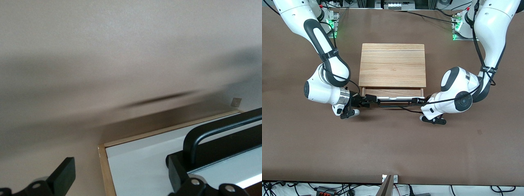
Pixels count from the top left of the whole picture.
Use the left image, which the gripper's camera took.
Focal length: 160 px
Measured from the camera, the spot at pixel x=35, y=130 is 254 mm away.
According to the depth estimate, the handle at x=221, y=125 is 194 mm from the camera.
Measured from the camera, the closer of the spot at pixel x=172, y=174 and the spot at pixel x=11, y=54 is the spot at pixel x=172, y=174.
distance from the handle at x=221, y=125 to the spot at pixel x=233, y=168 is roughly 59 mm
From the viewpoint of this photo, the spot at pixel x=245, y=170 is 196 mm away.
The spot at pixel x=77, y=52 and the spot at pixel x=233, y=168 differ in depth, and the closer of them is the spot at pixel x=233, y=168.
